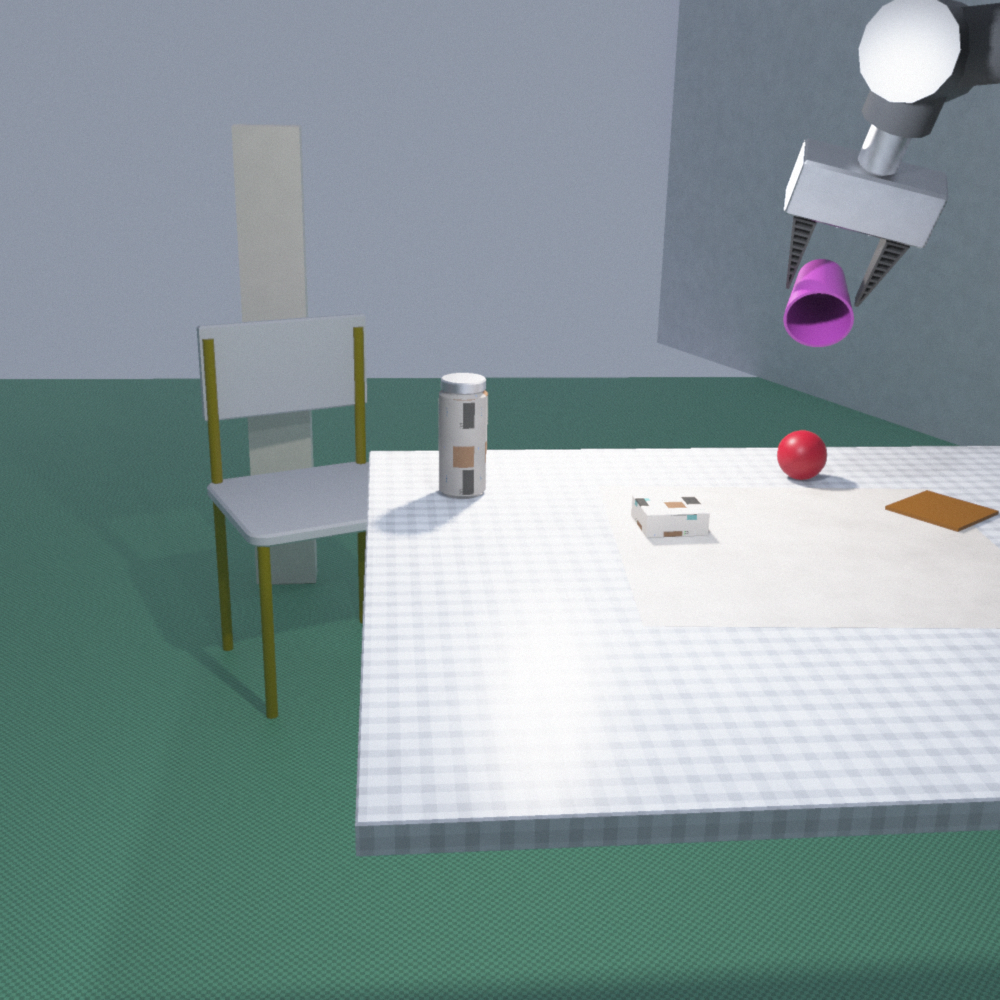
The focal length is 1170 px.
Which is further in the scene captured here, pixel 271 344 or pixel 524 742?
pixel 271 344

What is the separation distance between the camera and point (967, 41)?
3.433ft

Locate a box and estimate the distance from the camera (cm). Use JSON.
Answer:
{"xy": [670, 515], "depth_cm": 137.0}

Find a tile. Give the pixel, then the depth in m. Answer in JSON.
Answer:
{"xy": [942, 510], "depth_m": 1.470}

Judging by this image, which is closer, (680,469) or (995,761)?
(995,761)

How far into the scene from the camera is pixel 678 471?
1615mm

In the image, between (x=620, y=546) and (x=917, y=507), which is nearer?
(x=620, y=546)

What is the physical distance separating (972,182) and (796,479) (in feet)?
11.98

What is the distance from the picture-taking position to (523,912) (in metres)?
2.11

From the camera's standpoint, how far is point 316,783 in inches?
97.56

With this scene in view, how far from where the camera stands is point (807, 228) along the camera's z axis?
48.46 inches

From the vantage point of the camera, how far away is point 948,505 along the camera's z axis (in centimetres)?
148.8

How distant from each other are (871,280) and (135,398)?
461.7 centimetres

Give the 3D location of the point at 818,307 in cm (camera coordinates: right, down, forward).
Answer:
(36.4, -22.0, 133.4)

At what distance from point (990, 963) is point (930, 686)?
123.5 centimetres

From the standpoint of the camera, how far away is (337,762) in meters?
2.56

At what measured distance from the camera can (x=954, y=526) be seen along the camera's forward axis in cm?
141.7

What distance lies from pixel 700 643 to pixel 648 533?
273 mm

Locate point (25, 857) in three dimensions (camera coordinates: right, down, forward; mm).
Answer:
(-904, 681, 2226)
